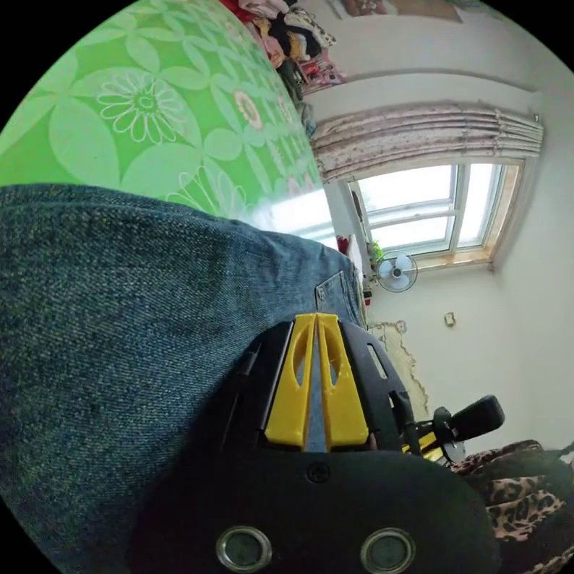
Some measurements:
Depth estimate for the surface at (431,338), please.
about 2517mm
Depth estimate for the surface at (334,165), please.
about 1688mm
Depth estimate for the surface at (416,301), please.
about 2916mm
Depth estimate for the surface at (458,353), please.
about 2198mm
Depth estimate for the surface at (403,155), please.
about 1506mm
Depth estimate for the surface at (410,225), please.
about 2618mm
